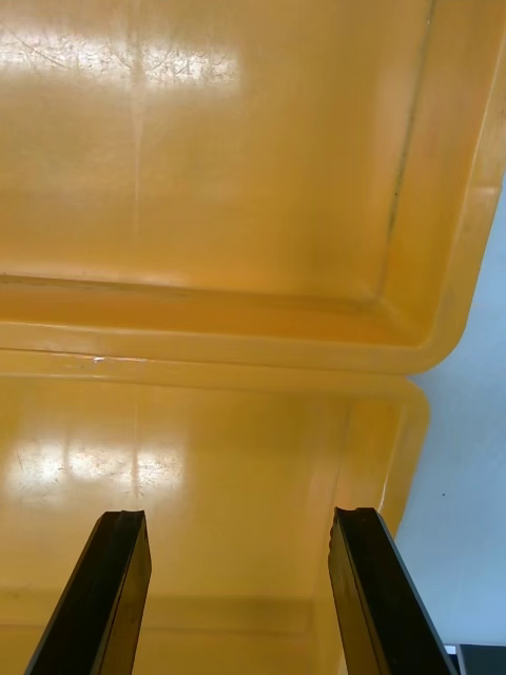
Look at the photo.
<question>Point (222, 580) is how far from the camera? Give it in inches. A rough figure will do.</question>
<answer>13</answer>
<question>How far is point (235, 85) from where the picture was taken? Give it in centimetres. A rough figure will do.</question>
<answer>22</answer>
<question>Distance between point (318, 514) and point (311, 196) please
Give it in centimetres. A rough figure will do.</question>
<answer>23</answer>
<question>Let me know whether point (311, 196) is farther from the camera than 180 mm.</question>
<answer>yes</answer>
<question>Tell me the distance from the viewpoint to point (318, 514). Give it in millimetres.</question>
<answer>319</answer>
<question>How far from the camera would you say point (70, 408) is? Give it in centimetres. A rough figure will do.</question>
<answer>28</answer>
